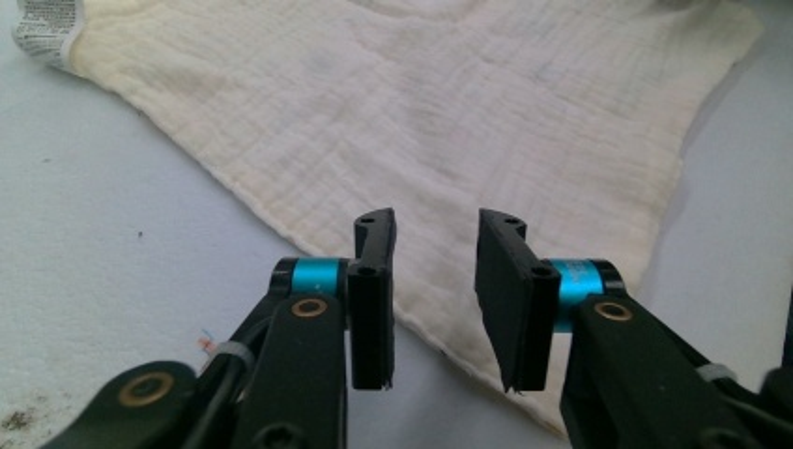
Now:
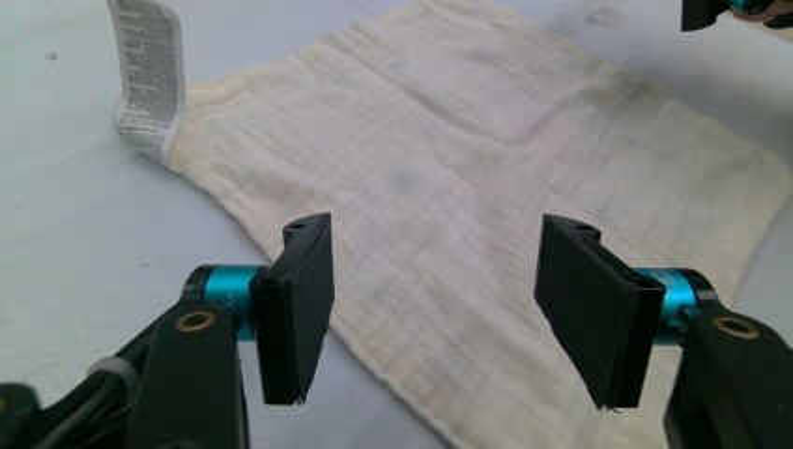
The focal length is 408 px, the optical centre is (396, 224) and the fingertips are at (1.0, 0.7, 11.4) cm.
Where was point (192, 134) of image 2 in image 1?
[97, 40]
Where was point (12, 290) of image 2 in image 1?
out of view
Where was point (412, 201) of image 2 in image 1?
[328, 79]
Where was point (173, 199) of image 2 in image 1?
[78, 100]
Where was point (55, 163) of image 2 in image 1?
out of view
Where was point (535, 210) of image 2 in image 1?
[462, 75]
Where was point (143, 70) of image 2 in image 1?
out of view
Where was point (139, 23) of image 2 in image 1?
out of view
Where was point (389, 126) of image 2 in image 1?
[311, 20]
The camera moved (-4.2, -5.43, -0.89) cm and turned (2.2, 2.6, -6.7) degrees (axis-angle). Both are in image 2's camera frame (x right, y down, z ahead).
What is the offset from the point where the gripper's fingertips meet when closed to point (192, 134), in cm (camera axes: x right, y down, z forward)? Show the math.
Match in image 1: (97, 40)
Lens distortion: small
Without the rotation = (97, 40) rotated by (-2.2, -2.6, 6.7) degrees = (97, 18)
Shift in y = 18 − 134 = -116 px
Pixels from centre = 18 − 224 = -206 px
Depth = (focal length × move down − pixels from centre × move ahead) / shift = (408 × (-5.43) − (-206) × (-0.89)) / (-116) = (-2215.44 − 183.34) / (-116) = -2398.78 / (-116) = 20.7 cm
Right of the camera ≈ -10.5 cm
Down from the camera ≈ -4.6 cm
Offset = (right, down, depth) − fingertips = (-10.5, -4.6, 20.7) − (1.0, 0.7, 11.4) = (-11.5, -5.3, 9.3) cm
Between the fingers? no
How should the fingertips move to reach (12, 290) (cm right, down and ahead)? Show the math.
Match in image 1: out of view, so can't triangulate
Depth by eye ≈ 15.1 cm
Right of the camera ≈ -14.4 cm
Down from the camera ≈ 2.5 cm
Offset = (right, down, depth) − fingertips = (-14.4, 2.5, 15.1) − (1.0, 0.7, 11.4) = (-15.4, 1.8, 3.7) cm
Between the fingers? no
